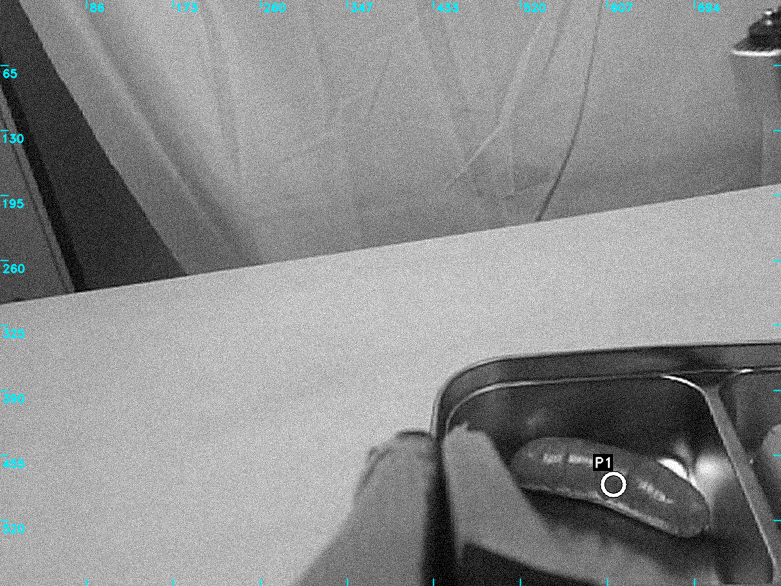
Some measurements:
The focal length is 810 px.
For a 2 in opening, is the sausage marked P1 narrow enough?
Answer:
yes
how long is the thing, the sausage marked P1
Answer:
approximately 3.8 in
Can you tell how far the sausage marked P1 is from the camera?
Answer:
approximately 15.1 in
